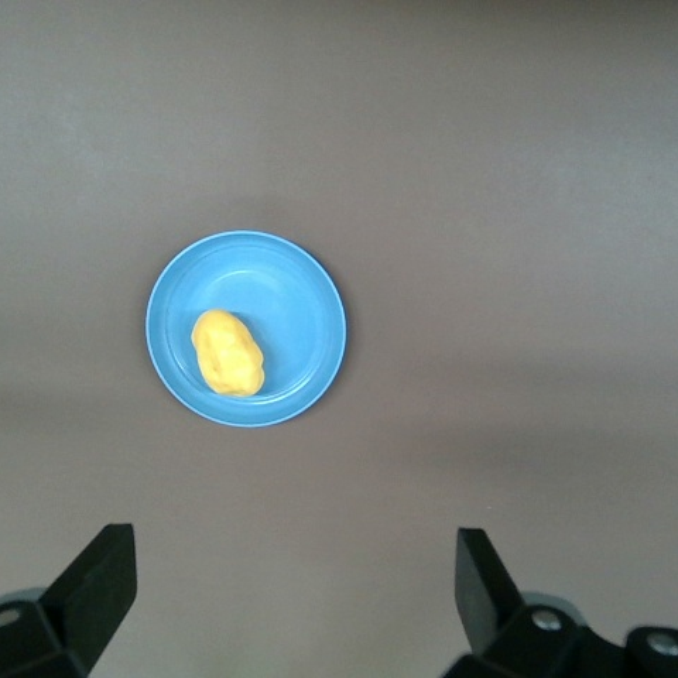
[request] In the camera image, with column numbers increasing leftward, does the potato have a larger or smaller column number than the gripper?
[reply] larger
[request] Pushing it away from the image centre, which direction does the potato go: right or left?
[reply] left
